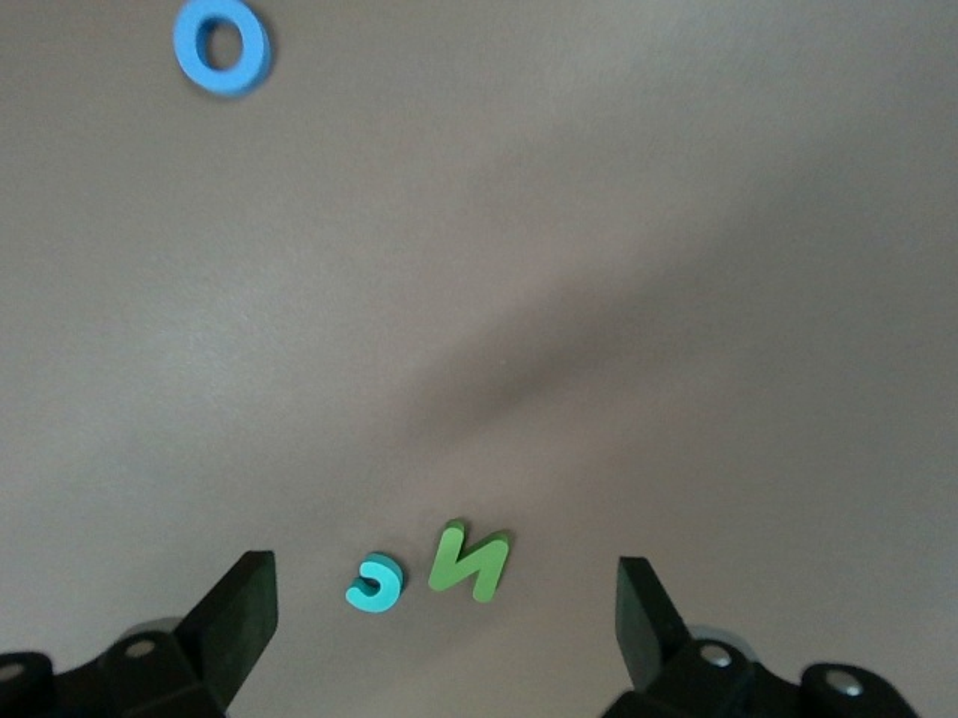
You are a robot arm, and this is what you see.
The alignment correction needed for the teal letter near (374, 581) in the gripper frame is 4.0 cm to the left and 4.5 cm down.
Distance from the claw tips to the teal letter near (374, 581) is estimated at 11.4 cm.
